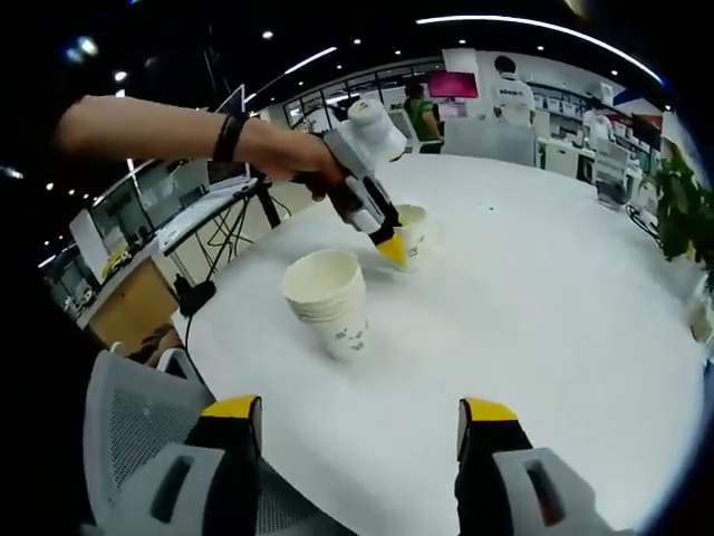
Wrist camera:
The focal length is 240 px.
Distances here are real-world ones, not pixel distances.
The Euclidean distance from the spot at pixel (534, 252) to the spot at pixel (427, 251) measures 21cm.
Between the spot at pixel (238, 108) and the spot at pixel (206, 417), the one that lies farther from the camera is the spot at pixel (238, 108).
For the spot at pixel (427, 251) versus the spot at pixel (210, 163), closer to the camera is the spot at pixel (427, 251).
